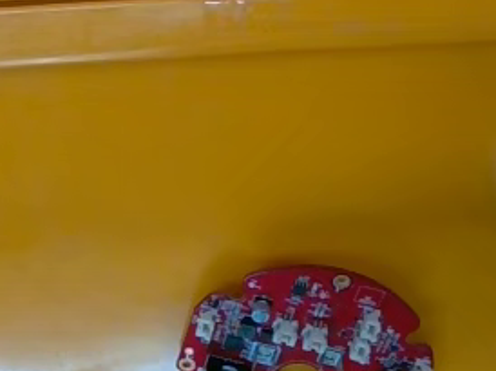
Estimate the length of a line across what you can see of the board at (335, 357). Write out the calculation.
Physical size ≈ 9.3 cm
Edge pixels: (178, 357), (431, 357)
Apparent size = 431 - 178 = 253 px
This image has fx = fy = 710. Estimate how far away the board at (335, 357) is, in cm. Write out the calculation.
Depth = focal length × physical size / apparent size = 710 × 9.3 / 253 = 26.1 cm
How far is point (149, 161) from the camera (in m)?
0.248
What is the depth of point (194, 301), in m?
0.265
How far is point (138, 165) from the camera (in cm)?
24.9
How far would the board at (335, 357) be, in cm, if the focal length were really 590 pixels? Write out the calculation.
Depth = focal length × physical size / apparent size = 590 × 9.3 / 253 = 21.7 cm
